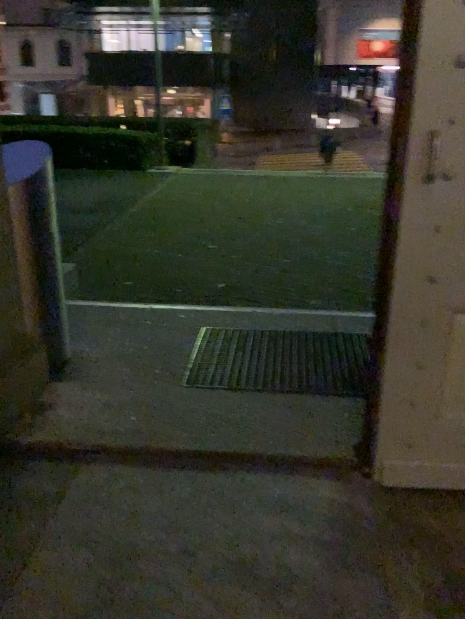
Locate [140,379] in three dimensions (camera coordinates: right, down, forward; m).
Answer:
(-0.43, 0.33, 2.86)

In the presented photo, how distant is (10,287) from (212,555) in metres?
1.25

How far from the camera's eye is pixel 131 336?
3.35 meters

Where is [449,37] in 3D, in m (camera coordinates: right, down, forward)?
(0.58, -0.73, 1.62)

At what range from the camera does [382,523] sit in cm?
197

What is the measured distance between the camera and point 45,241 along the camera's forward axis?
268 centimetres

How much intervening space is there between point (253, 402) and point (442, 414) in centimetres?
88

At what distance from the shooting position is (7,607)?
5.46 feet

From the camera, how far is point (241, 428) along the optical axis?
2.46 m

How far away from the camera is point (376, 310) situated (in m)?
2.05

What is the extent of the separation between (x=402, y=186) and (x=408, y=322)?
423 millimetres

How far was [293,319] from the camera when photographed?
11.8 ft

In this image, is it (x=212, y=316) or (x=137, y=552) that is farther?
(x=212, y=316)

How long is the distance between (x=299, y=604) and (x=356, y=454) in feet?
2.27

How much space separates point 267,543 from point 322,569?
0.60ft

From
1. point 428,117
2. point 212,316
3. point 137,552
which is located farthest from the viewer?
point 212,316

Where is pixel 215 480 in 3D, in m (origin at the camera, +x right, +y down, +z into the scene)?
(-0.06, 0.60, 2.16)

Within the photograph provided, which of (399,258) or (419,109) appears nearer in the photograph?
(419,109)

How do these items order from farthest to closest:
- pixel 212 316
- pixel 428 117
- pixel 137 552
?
1. pixel 212 316
2. pixel 137 552
3. pixel 428 117

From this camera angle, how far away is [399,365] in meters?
1.99

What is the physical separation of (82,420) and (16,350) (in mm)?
382

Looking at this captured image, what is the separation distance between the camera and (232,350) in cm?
317
